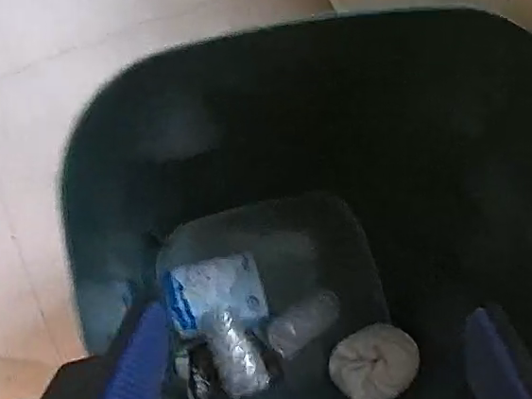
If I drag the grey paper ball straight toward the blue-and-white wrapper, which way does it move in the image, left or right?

Left.

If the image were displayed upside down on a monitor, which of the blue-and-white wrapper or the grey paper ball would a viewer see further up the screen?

The grey paper ball.

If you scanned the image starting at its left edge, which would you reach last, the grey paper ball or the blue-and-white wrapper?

The grey paper ball.

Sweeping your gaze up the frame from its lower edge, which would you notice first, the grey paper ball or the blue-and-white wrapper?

The grey paper ball.

